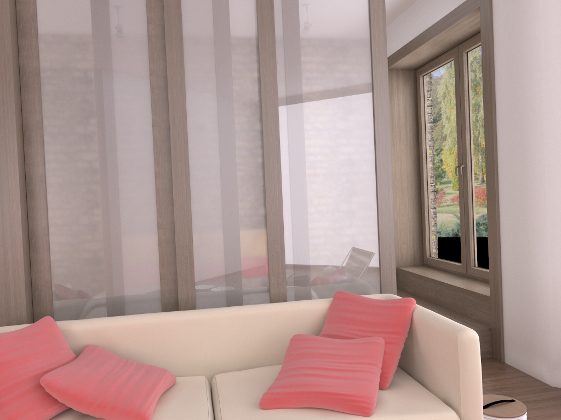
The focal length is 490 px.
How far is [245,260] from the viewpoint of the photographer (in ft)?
9.57

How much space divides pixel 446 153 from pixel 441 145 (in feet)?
0.42

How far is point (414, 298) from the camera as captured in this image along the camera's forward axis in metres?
5.03

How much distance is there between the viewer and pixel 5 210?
260 cm

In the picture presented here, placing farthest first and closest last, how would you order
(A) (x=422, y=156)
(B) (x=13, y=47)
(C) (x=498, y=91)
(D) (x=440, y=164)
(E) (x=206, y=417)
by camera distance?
(A) (x=422, y=156) > (D) (x=440, y=164) > (C) (x=498, y=91) > (B) (x=13, y=47) > (E) (x=206, y=417)

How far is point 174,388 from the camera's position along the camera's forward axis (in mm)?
2364

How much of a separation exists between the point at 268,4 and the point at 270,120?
68 centimetres

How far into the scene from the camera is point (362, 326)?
2.45 meters

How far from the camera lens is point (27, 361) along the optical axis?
6.95 ft

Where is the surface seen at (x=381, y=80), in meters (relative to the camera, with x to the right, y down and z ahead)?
(0.62, -0.80, 3.00)

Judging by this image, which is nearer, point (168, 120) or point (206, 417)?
point (206, 417)

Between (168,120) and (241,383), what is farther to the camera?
(168,120)

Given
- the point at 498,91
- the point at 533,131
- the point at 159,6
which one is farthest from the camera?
the point at 498,91

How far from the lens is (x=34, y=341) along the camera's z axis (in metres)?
2.22

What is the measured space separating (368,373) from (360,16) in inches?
82.3

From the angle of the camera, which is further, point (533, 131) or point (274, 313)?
point (533, 131)

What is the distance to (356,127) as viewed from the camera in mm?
2983

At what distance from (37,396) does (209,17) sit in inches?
85.3

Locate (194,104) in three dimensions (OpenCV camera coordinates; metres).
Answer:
(-0.51, -0.62, 2.85)

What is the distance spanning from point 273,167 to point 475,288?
2.37 meters

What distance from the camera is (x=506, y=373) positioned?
349 centimetres

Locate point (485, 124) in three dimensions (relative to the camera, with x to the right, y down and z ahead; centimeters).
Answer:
(159, -67, 377)

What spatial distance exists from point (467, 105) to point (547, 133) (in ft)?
5.01
